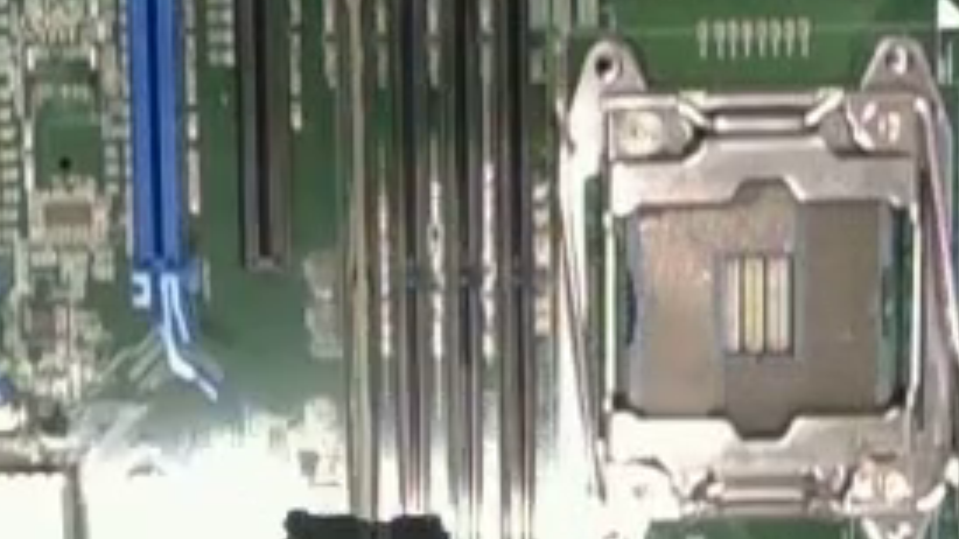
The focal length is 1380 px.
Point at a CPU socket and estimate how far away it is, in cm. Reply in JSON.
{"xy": [761, 337], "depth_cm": 26.9}
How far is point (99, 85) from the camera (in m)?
0.27
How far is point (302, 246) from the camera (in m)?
0.27
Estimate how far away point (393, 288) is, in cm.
27.2
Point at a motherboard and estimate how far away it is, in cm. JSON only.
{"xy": [218, 57], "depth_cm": 27.2}
